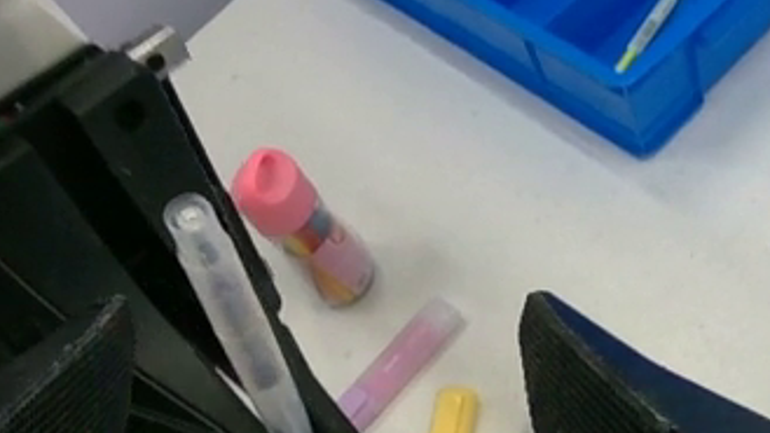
[request] Lateral shift needed to align the end effector with the pink-capped bottle?
[a] left 3.0 centimetres
[b] right 3.0 centimetres
[reply] [a]
[request] What's the camera depth reading for the pink-capped bottle?
[a] 50.4 centimetres
[b] 12.0 centimetres
[c] 24.6 centimetres
[d] 5.9 centimetres
[reply] [a]
